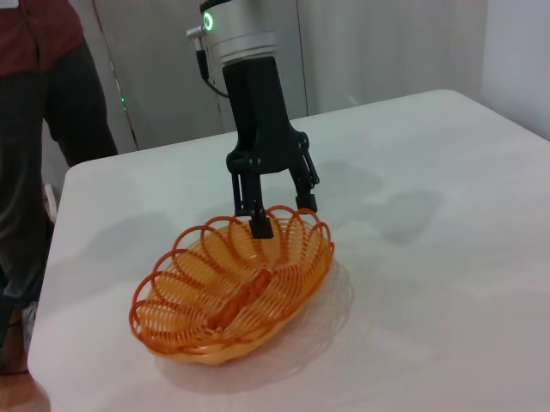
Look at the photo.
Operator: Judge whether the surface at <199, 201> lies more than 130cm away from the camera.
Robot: no
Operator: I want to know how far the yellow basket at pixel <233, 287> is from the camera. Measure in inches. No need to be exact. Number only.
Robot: 18
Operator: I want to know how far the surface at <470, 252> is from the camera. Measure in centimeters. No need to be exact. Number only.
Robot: 50
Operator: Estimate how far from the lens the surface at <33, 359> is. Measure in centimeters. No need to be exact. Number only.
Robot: 44
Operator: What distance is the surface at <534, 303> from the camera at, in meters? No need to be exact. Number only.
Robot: 0.44
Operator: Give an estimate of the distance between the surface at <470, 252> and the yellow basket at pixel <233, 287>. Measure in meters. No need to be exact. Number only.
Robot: 0.23
